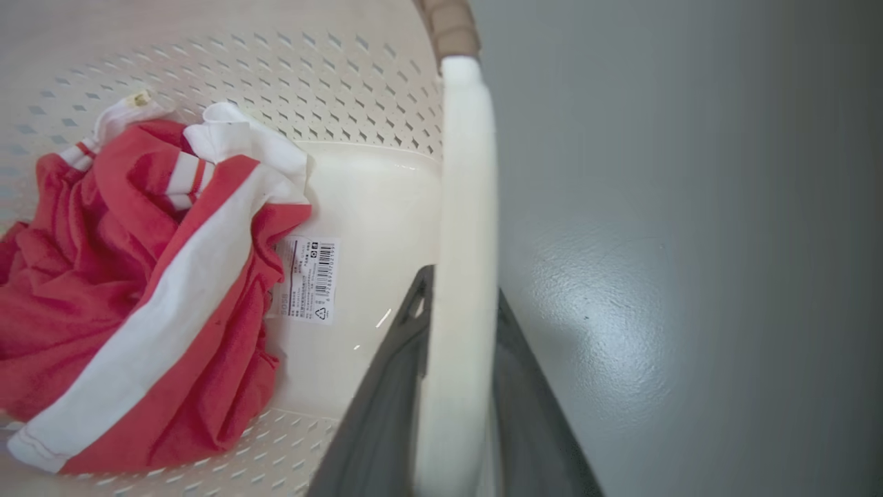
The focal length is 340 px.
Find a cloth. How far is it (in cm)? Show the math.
Position in the image: (139, 278)
Edge pixels: (104, 471), (176, 123)
Size in the image = √((176 − 104)² + (471 − 123)²) = 355 px
Real size ≈ 17.6 cm
Distance from the camera = focal length × real size / size in the image = 340 × 17.6 / 355 = 16.9 cm
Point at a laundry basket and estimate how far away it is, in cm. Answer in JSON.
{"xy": [323, 64], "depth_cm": 15.3}
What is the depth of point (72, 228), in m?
0.157
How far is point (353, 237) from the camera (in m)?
0.231
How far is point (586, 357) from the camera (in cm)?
21.9
